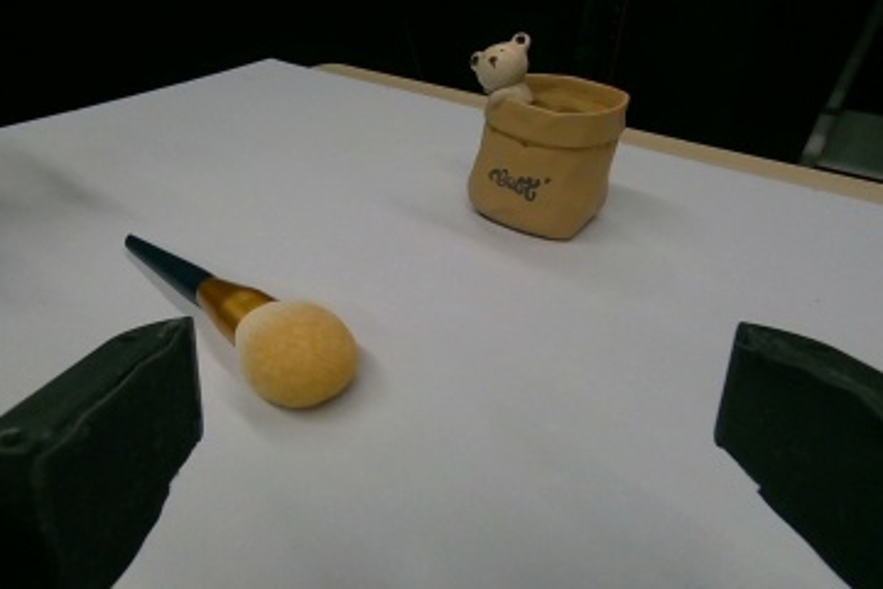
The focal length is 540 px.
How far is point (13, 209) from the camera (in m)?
0.365
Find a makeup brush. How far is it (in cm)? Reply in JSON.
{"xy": [295, 344], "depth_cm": 20.5}
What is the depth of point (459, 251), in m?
0.309
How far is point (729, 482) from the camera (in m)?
0.185
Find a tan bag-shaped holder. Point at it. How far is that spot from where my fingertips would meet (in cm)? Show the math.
Where the fingertips would meet: at (446, 325), depth ≈ 11.2 cm
Tan bag-shaped holder: at (540, 175), depth ≈ 29.6 cm
Ahead = object depth − fingertip depth = 29.6 − 11.2 = 18.4 cm
Right of the fingertips ≈ 6.7 cm
Down from the fingertips ≈ -7.2 cm
Total distance = √(ahead² + right² + down²) = √(18.4² + 6.7² + (-7.2)²) = 20.9 cm
